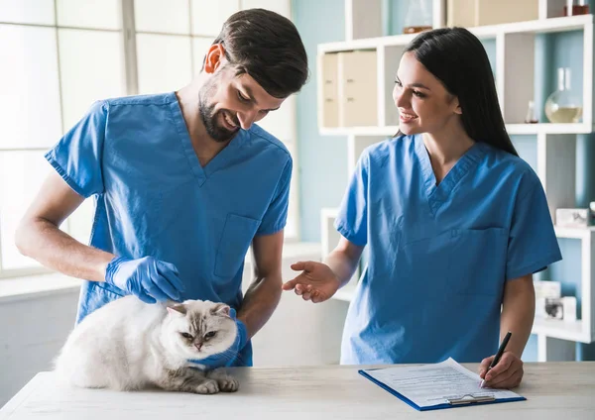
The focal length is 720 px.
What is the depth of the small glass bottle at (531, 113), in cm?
300.4
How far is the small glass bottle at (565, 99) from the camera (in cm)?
291.8
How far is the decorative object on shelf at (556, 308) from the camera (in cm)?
303.1
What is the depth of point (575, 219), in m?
2.926
